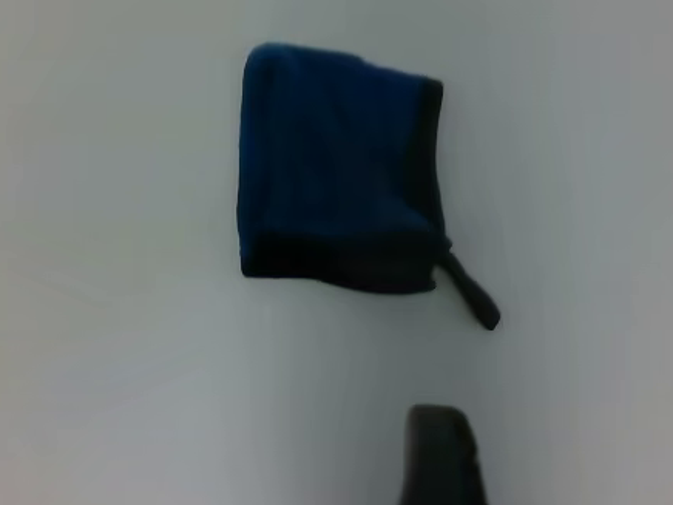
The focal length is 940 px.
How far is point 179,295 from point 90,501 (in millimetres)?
99

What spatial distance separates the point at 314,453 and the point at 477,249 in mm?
126

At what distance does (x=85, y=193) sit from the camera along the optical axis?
451mm

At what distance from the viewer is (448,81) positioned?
481 millimetres

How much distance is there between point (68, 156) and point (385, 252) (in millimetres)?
162

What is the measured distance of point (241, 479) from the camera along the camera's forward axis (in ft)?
1.406

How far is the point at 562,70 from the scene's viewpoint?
0.488 metres

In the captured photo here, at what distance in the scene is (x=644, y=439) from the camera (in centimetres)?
44.8

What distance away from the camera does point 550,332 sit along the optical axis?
455mm

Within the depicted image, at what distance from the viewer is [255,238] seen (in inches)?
17.23

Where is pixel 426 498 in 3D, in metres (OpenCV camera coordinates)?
(0.010, 0.027, 0.104)

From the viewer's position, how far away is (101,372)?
0.433 metres

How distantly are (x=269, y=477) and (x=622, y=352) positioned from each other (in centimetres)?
17.7

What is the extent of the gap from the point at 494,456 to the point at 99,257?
0.678ft

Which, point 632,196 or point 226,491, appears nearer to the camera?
point 226,491

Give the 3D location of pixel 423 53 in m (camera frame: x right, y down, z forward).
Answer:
(0.045, -0.103, 0.484)

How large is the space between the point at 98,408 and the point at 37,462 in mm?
35

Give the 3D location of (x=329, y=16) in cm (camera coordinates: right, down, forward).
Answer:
(-0.4, -12.3, 48.4)

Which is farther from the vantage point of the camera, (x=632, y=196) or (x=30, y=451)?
(x=632, y=196)

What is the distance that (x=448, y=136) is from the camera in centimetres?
47.4
